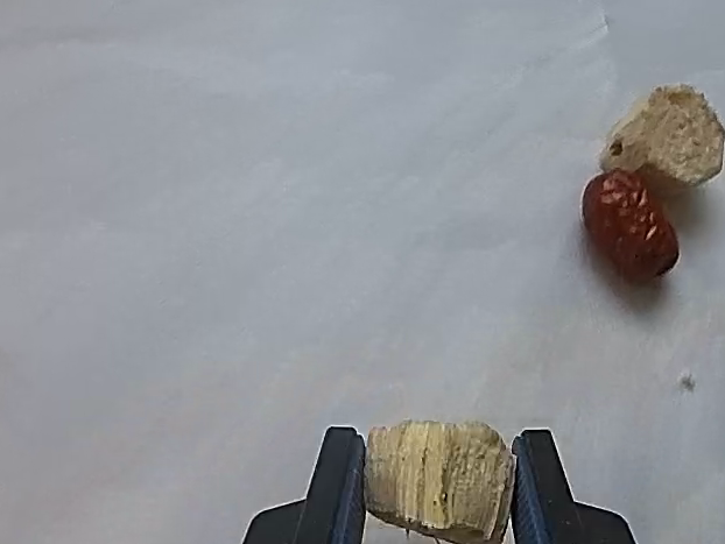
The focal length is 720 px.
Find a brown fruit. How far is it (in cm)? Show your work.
Pixel: (627, 224)
Endpoints: (596, 176), (659, 275)
Size in the image = sqrt((659 - 596)^2 + (275 - 176)^2) = 117 px
True size: about 2.8 cm
Depth = focal length * true size / size in the image = 720 * 2.8 / 117 = 17.2 cm
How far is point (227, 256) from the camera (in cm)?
16.5
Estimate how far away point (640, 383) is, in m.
0.164
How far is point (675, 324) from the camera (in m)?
0.171
